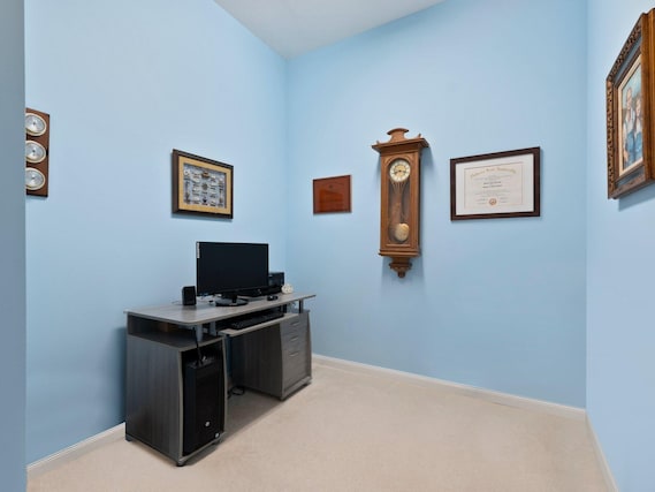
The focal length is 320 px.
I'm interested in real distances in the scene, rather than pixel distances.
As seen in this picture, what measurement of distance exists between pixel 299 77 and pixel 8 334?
3375 millimetres

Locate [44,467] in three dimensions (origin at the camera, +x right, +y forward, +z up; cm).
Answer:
(-145, 164, -113)

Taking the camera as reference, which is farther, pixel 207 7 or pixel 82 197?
pixel 207 7

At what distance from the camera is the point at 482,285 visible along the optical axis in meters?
2.51

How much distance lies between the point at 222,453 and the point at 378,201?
221 cm

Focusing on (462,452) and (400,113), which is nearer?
(462,452)

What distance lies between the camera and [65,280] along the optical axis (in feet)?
5.70

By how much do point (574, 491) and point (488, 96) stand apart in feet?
8.22

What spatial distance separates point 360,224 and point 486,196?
108 cm

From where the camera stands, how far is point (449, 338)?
2637 mm

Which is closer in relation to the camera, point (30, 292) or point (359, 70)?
point (30, 292)

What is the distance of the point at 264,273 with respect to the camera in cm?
257

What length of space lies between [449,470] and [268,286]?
5.55 ft

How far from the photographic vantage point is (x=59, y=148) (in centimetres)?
173

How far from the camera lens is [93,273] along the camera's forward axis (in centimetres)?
186

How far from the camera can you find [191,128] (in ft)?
8.02

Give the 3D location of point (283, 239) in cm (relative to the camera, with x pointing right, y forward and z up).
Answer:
(-46, 342, 7)

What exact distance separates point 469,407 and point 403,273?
1.10m

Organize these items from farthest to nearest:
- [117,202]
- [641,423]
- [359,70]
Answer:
[359,70]
[117,202]
[641,423]

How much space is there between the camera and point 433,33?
8.78ft

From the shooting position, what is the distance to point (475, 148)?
2528mm

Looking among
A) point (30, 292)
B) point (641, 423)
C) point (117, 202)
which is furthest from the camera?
point (117, 202)

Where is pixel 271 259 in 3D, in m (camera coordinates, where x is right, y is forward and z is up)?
(-0.57, 3.25, -0.14)
